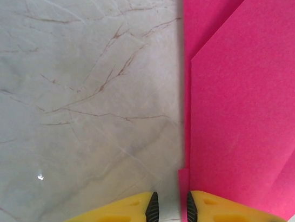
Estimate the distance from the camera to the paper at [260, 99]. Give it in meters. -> Approx. 0.087 metres
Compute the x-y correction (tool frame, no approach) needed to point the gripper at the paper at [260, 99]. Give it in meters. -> Right 0.036 metres / up 0.042 metres
